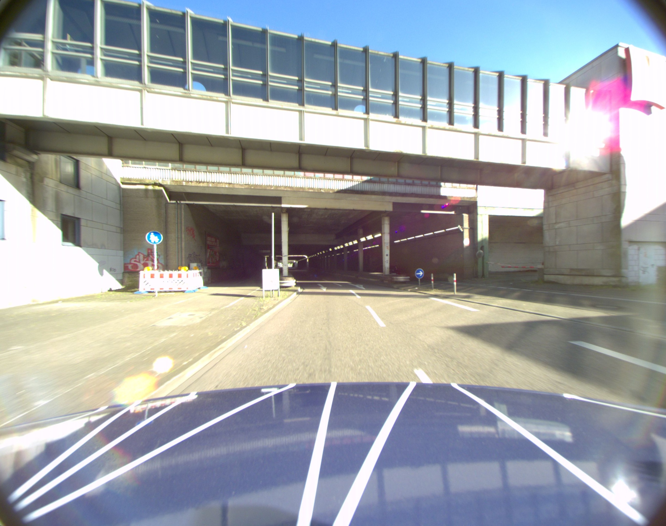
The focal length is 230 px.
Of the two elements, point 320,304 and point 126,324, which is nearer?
point 126,324

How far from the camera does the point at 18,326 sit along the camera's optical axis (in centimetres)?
597

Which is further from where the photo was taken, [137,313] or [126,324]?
[137,313]

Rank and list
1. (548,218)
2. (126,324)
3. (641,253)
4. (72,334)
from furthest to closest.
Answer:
1. (548,218)
2. (641,253)
3. (126,324)
4. (72,334)

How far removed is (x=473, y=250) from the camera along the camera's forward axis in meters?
18.5

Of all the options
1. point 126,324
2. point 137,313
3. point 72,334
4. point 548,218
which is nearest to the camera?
point 72,334

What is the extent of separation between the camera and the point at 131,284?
13367 mm

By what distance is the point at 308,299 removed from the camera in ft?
37.0

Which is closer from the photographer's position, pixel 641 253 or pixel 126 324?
pixel 126 324

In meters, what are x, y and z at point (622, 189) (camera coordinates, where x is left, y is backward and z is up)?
(-13.37, -10.83, 3.51)

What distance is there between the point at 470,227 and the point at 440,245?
329 centimetres

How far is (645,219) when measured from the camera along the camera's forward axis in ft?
36.5

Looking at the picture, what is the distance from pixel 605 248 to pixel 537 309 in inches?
299

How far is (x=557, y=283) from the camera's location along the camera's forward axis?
43.6ft

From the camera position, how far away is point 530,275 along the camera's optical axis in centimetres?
2137

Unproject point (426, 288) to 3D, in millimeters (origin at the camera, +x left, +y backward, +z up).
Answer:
(-6064, -15429, -1470)

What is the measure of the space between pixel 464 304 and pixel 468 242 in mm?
11502

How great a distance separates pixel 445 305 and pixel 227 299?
910 cm

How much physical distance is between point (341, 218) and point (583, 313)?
18.7 meters

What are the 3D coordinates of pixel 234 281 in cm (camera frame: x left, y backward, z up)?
(877, -2056, -140)

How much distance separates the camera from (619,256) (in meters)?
10.8

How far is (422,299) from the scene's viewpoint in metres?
10.7

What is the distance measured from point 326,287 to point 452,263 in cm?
1115
